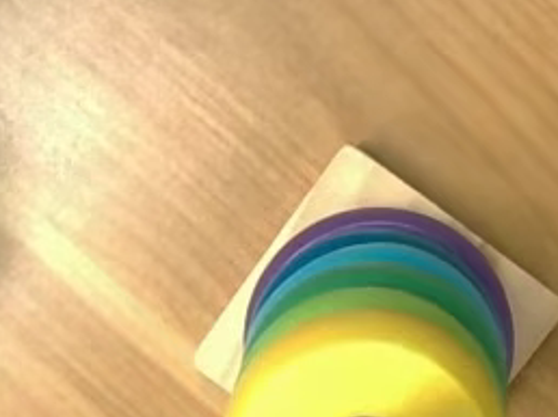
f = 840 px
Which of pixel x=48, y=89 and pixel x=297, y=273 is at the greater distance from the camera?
Pixel x=48, y=89
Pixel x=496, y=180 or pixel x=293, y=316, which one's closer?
Pixel x=293, y=316
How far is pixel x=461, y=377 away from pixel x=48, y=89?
18.9 centimetres
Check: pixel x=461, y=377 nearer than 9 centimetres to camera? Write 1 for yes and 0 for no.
0
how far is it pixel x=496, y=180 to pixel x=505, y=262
3.2 centimetres
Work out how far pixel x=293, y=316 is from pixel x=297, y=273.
4.6 centimetres
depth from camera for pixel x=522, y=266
26.6 centimetres
